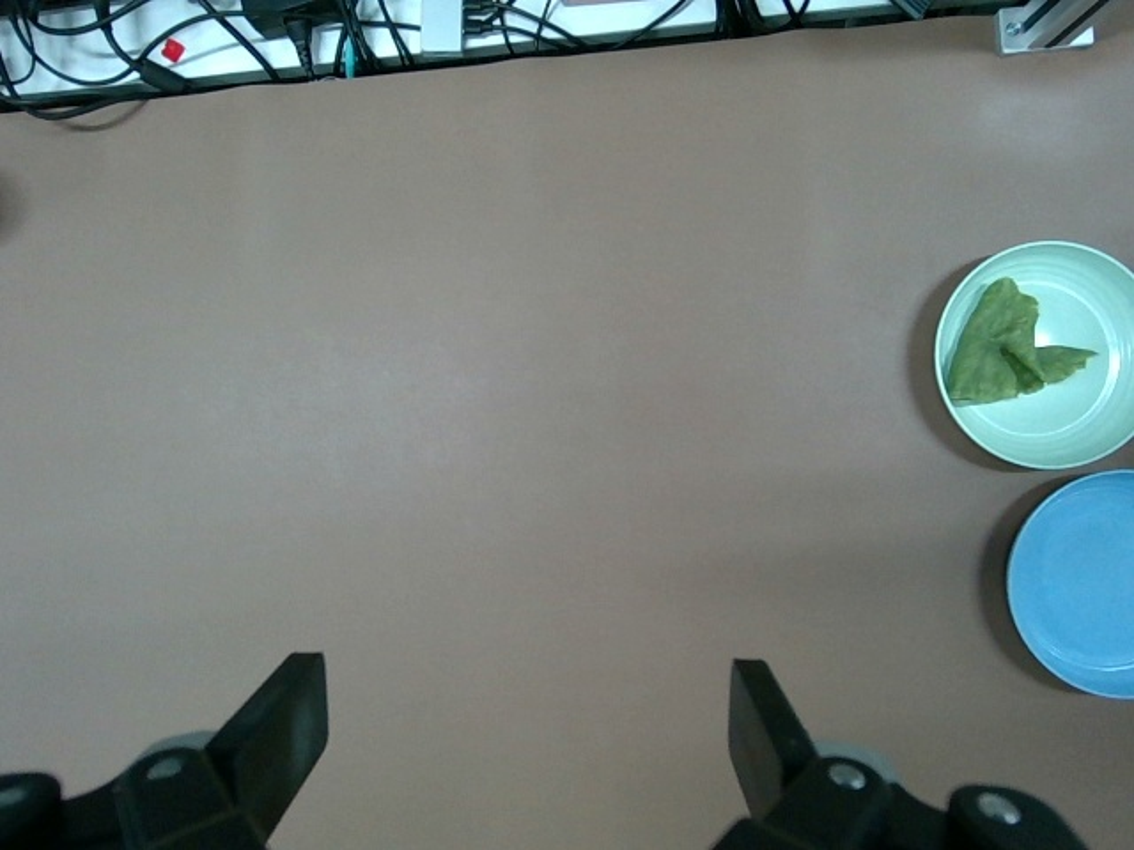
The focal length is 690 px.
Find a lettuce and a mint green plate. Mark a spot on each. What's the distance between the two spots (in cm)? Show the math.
Lettuce: at (996, 346), depth: about 60.0 cm
Mint green plate: at (1081, 418), depth: about 61.1 cm
Gap across the image: about 10.6 cm
Depth gap = 61.1 - 60.0 = 1.1 cm
Straight-line distance = sqrt(gap across the image^2 + depth gap^2) = sqrt(10.6^2 + 1.1^2) = 10.7 cm
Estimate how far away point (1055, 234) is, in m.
0.619
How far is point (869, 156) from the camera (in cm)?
62.5
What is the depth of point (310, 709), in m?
0.143
